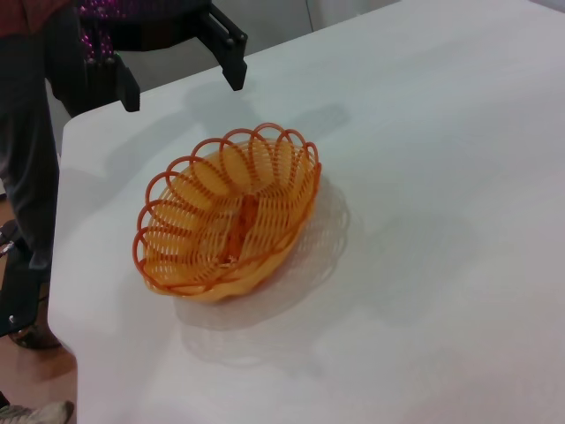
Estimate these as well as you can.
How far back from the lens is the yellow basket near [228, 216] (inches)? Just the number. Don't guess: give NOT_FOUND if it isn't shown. 18.1
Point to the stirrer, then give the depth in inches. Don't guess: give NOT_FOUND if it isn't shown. NOT_FOUND
